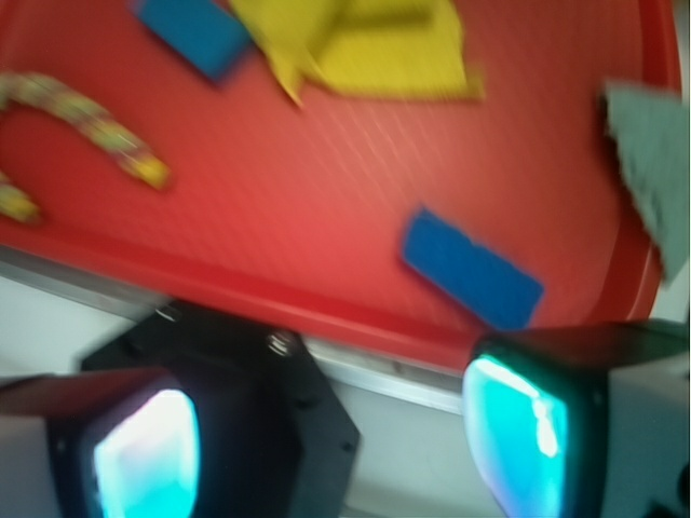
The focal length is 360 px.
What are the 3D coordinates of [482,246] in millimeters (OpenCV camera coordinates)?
(70, -8, 162)

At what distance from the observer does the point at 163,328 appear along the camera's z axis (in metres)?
0.176

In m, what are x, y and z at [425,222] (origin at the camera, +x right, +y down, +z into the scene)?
(0.045, -0.019, 0.164)

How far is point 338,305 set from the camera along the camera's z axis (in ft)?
0.584

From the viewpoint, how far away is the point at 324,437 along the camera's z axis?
0.577ft

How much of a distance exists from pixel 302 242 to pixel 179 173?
7.5 centimetres

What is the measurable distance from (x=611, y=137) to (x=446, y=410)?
0.530 feet

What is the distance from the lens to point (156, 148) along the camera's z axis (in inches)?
7.34

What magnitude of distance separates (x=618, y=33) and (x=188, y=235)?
0.818ft

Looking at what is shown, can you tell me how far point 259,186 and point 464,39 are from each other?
127 millimetres

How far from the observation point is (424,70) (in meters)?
0.171

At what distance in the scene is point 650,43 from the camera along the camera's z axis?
0.516ft

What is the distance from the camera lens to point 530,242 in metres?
0.173

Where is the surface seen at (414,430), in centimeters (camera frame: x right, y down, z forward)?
(4.5, 8.6, 18.2)

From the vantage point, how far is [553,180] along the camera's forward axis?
172 mm

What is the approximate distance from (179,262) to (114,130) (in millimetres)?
78

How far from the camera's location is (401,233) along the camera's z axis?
7.04 inches

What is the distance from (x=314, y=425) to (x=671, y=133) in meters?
0.220
